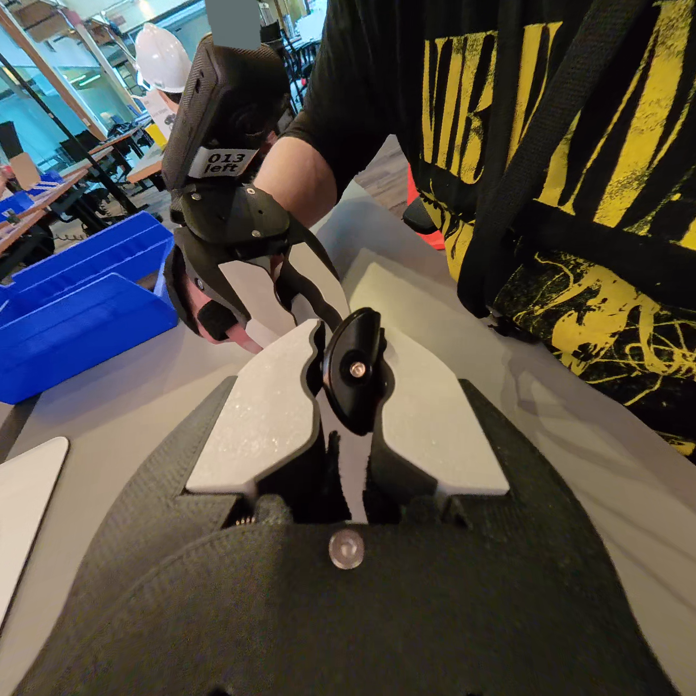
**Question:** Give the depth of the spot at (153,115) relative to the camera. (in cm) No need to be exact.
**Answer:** 152 centimetres

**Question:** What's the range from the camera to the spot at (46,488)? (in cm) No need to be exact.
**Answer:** 29 centimetres

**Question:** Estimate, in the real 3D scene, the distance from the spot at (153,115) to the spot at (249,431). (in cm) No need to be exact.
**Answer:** 214 centimetres

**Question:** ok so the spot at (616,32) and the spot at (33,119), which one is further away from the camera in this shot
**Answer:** the spot at (33,119)

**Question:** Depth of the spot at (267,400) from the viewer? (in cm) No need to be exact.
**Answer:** 8 centimetres

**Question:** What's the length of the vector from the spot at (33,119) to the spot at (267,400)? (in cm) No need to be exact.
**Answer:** 736 centimetres

